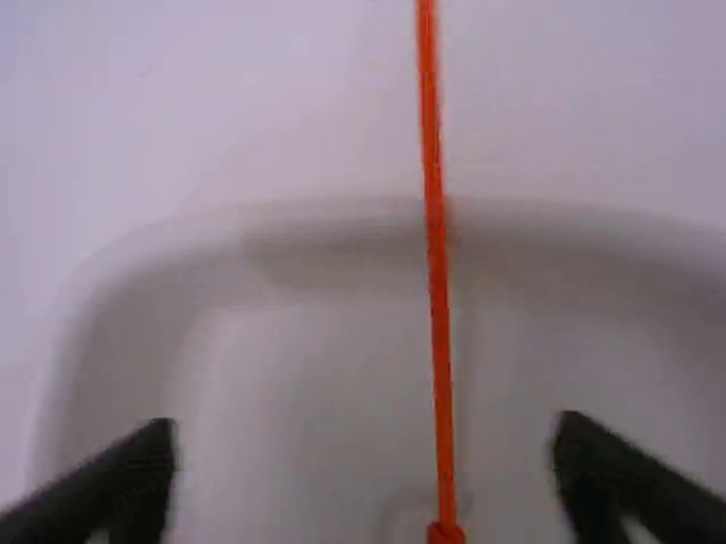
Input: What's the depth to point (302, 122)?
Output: Point (302, 122) sits about 157 mm away.
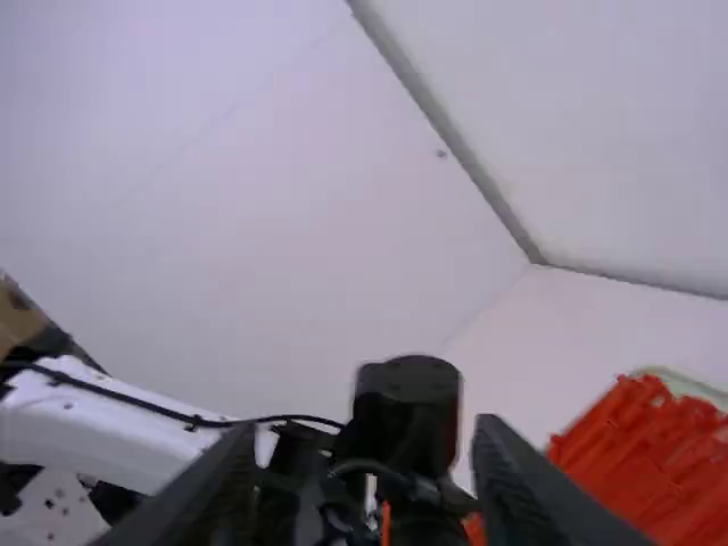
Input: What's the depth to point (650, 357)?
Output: Point (650, 357) sits about 543 mm away.
